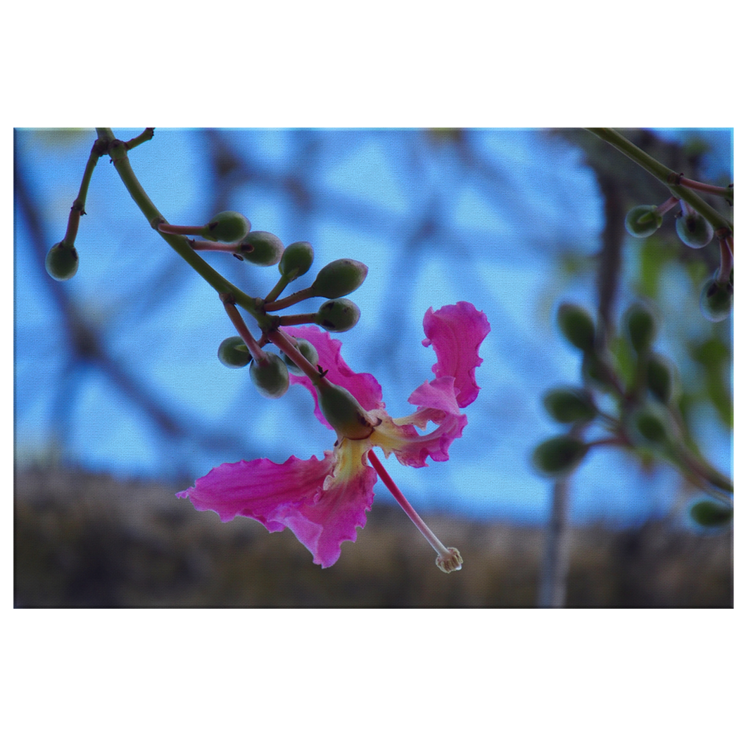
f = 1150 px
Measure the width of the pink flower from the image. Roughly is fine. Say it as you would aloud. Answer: thirteen centimetres
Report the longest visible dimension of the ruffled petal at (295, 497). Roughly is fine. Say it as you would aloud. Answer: seven centimetres
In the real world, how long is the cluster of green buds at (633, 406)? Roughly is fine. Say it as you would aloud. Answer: eleven centimetres
